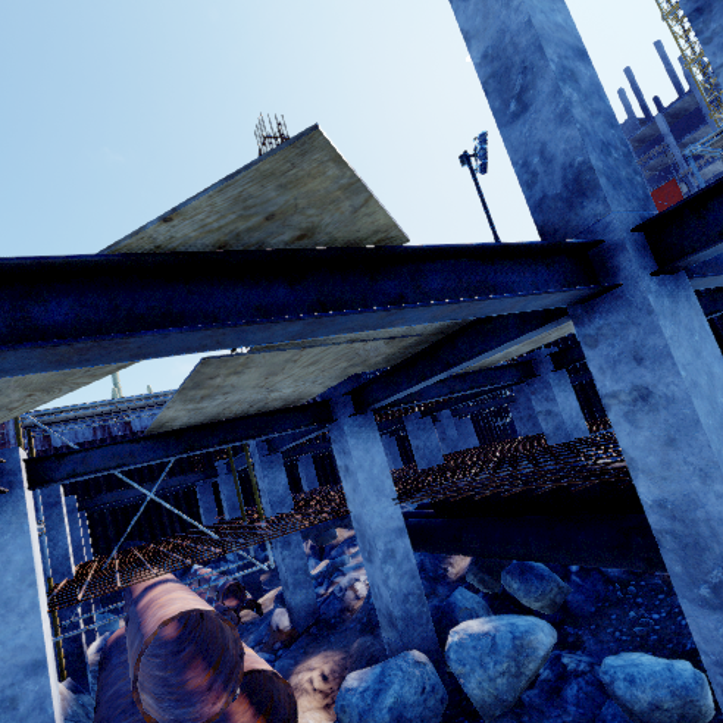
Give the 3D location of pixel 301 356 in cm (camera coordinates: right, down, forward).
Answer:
(-59, -5, 452)

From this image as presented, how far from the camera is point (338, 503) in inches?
398

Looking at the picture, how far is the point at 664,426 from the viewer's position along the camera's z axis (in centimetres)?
347

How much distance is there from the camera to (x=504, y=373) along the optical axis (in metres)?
10.0

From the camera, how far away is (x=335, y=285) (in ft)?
8.48

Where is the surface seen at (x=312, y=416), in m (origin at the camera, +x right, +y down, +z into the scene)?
(-0.83, 0.91, 7.72)

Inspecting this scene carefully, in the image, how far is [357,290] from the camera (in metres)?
2.65

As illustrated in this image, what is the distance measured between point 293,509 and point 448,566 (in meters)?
4.04

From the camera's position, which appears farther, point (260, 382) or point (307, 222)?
point (260, 382)

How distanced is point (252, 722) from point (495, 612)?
173 inches

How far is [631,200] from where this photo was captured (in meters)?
3.76

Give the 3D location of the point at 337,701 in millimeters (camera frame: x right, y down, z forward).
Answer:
(-357, 4792, 6512)

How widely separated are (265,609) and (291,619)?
8.55 feet

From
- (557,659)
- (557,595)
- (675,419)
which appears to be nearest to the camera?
(675,419)

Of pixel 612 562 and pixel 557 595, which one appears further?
pixel 557 595

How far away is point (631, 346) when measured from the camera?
3.59 metres

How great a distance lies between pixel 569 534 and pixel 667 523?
3502 millimetres

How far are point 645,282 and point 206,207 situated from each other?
3.11 metres

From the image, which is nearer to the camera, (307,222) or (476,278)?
(307,222)

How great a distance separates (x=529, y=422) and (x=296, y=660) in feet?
36.4

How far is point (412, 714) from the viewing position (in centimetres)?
627

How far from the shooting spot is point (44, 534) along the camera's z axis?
8.98 metres

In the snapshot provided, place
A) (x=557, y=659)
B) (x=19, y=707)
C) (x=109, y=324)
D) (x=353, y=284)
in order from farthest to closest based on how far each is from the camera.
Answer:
(x=557, y=659)
(x=19, y=707)
(x=353, y=284)
(x=109, y=324)
